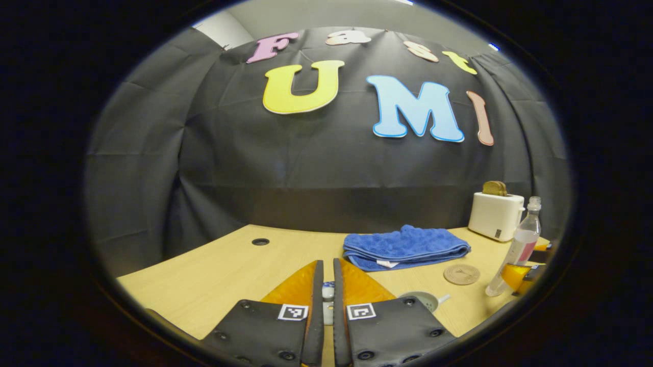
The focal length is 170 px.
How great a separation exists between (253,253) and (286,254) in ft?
0.28

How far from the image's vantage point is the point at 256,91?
531 millimetres

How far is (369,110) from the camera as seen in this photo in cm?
50.5

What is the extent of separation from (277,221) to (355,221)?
27.7cm

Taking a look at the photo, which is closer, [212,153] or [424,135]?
[424,135]

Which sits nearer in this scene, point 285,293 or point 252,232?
point 285,293

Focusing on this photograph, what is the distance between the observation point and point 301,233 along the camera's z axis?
53.1cm

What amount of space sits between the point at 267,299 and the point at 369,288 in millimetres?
66

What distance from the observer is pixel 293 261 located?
0.34 metres

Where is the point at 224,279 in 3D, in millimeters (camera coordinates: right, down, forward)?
(-198, 205, 221)

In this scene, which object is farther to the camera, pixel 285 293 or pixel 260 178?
pixel 260 178

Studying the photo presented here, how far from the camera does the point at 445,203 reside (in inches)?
18.83

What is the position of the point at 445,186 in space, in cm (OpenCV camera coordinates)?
(42.6, 0.3, 47.2)

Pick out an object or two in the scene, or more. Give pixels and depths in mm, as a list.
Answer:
- lid [328,291]: 88 mm

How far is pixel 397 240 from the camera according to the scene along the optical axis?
0.39 meters

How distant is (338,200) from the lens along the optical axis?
52.5 cm

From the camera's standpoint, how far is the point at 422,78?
1.523ft
